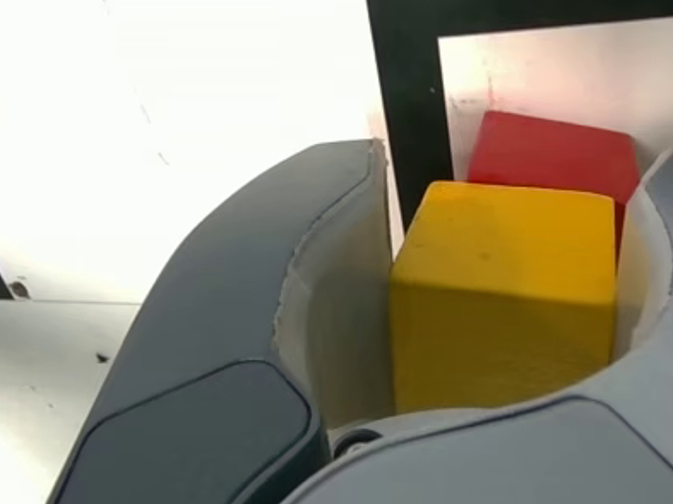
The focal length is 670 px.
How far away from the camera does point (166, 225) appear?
23.8 centimetres

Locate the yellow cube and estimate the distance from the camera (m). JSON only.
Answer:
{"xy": [502, 290], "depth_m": 0.115}

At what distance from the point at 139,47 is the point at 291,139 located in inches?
2.10

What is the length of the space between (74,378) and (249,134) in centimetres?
15.7

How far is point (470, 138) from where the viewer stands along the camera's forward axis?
18.6 cm

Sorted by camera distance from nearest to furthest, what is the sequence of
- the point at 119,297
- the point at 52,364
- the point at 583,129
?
the point at 583,129
the point at 119,297
the point at 52,364

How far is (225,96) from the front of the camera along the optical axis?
20.2 centimetres

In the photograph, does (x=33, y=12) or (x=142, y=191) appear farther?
(x=142, y=191)

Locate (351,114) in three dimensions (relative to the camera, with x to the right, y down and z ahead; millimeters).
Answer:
(5, -40, 193)

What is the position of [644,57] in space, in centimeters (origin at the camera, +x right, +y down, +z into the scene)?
(7.8, -4.9, 16.0)

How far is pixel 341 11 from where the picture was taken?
17.7 centimetres

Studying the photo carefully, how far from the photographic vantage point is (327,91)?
192 mm

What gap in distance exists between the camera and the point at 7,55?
21.7cm

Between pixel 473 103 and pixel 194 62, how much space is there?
8.4 centimetres

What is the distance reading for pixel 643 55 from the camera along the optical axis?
0.526 ft

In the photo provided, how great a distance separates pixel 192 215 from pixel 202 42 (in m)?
0.062

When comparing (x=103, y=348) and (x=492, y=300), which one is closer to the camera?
(x=492, y=300)

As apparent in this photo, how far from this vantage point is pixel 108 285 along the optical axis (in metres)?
0.263
